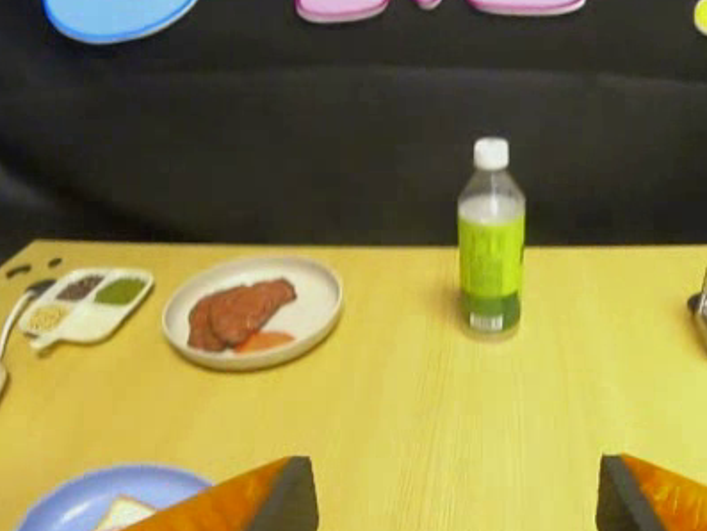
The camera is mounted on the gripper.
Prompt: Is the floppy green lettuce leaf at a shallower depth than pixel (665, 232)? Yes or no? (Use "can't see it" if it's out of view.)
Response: can't see it

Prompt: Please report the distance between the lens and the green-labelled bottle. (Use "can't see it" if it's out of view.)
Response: 482 mm

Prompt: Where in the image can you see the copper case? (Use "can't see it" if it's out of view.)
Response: can't see it

